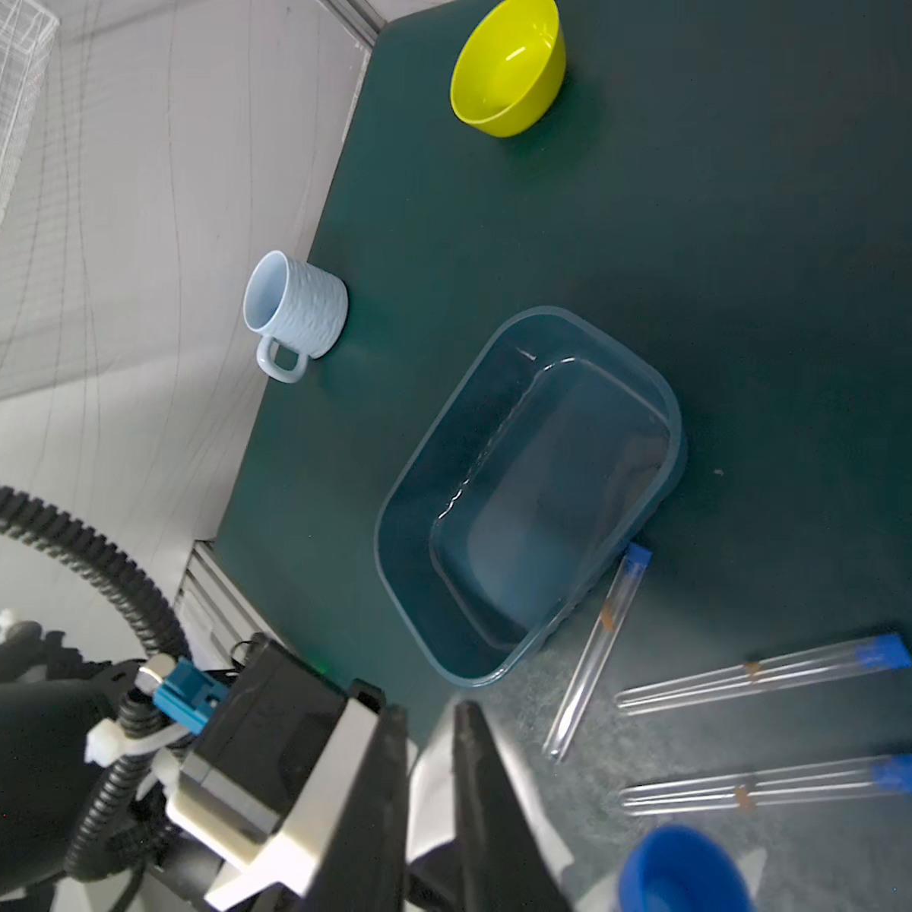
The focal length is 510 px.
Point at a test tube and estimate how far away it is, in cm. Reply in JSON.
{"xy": [635, 558], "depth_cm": 35.3}
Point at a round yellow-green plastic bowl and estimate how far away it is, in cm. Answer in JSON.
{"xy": [514, 55], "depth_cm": 50.8}
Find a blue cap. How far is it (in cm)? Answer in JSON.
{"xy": [884, 653], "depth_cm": 26.8}
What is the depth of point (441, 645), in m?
0.385
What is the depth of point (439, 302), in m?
0.530
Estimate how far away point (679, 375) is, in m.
0.363
